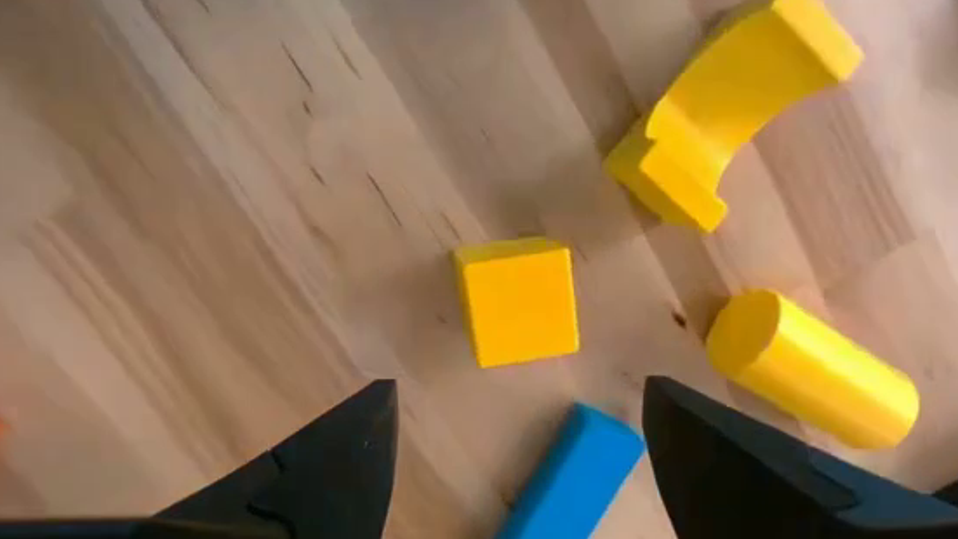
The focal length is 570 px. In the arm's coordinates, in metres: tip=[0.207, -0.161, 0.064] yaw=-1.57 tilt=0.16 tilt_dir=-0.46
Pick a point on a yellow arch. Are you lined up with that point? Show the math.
Yellow arch: at (732, 103)
Going straight down, the gripper lands at: (497, 337)
Error right in the picture ≈ 0.070 m
Error up in the picture ≈ 0.064 m
Picture right, in the arm's axes = (cos(yaw), sin(yaw)) = (cos(-1.57), sin(-1.57)) = (0.001, -1.000)
Picture up, in the arm's axes = (-sin(yaw), cos(yaw)) = (1.000, 0.001)
Move = error right * picture right + error up * picture up = 0.070 * (0.001, -1.000) + 0.064 * (1.000, 0.001) = (0.064, -0.070) m
New position = tip + move = (0.207, -0.161) + (0.064, -0.070) = (0.271, -0.231) m
Distance to move = sqrt(0.064^2 + (-0.070)^2) = 0.095 m
Lined up (within 0.02 m)? 0.095 >= 0.02, so no
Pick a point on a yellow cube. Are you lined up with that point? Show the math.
Yellow cube: at (517, 301)
Going straight down, the gripper lands at: (497, 337)
Error right in the picture ≈ 0.005 m
Error up in the picture ≈ 0.010 m
Picture right, in the arm's axes = (cos(yaw), sin(yaw)) = (cos(-1.57), sin(-1.57)) = (0.001, -1.000)
Picture up, in the arm's axes = (-sin(yaw), cos(yaw)) = (1.000, 0.001)
Move = error right * picture right + error up * picture up = 0.005 * (0.001, -1.000) + 0.010 * (1.000, 0.001) = (0.010, -0.005) m
New position = tip + move = (0.207, -0.161) + (0.010, -0.005) = (0.217, -0.166) m
Distance to move = sqrt(0.010^2 + (-0.005)^2) = 0.011 m
Lined up (within 0.02 m)? 0.011 < 0.02, so yes
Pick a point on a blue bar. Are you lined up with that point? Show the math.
Blue bar: at (562, 505)
Going straight down, the gripper lands at: (497, 337)
Error right in the picture ≈ 0.025 m
Error up in the picture ≈ -0.066 m
Picture right, in the arm's axes = (cos(yaw), sin(yaw)) = (cos(-1.57), sin(-1.57)) = (0.001, -1.000)
Picture up, in the arm's axes = (-sin(yaw), cos(yaw)) = (1.000, 0.001)
Move = error right * picture right + error up * picture up = 0.025 * (0.001, -1.000) + (-0.066) * (1.000, 0.001) = (-0.066, -0.025) m
New position = tip + move = (0.207, -0.161) + (-0.066, -0.025) = (0.141, -0.186) m
Distance to move = sqrt((-0.066)^2 + (-0.025)^2) = 0.071 m
Lined up (within 0.02 m)? 0.071 >= 0.02, so no
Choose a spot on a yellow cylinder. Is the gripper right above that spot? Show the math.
Yellow cylinder: at (811, 367)
Going straight down, the gripper lands at: (497, 337)
Error right in the picture ≈ 0.096 m
Error up in the picture ≈ -0.013 m
Picture right, in the arm's axes = (cos(yaw), sin(yaw)) = (cos(-1.57), sin(-1.57)) = (0.001, -1.000)
Picture up, in the arm's axes = (-sin(yaw), cos(yaw)) = (1.000, 0.001)
Move = error right * picture right + error up * picture up = 0.096 * (0.001, -1.000) + (-0.013) * (1.000, 0.001) = (-0.013, -0.096) m
New position = tip + move = (0.207, -0.161) + (-0.013, -0.096) = (0.194, -0.257) m
Distance to move = sqrt((-0.013)^2 + (-0.096)^2) = 0.097 m
Lined up (within 0.02 m)? 0.097 >= 0.02, so no
